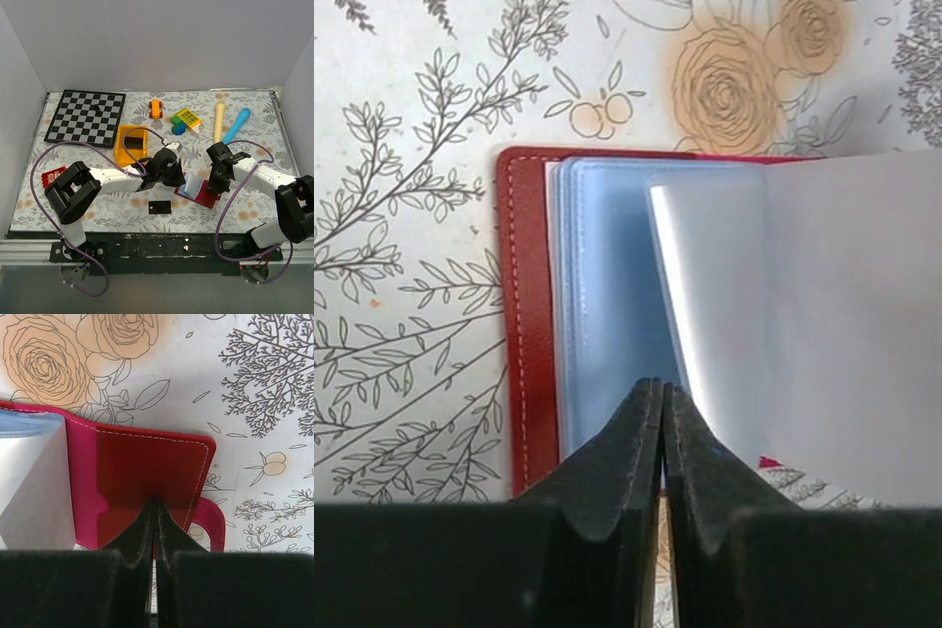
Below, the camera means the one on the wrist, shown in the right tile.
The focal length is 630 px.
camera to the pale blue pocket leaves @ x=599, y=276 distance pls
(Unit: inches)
The pale blue pocket leaves @ x=599, y=276 sits about 6.6 inches away.
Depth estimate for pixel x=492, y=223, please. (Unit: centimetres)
Depth: 16.5 centimetres.
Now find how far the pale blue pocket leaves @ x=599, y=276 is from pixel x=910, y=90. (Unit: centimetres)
It's about 14.8 centimetres.
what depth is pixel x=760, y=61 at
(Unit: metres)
Depth: 0.196 metres.
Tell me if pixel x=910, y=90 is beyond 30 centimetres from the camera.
no
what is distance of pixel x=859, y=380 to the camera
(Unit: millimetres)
Close to 165 millimetres.
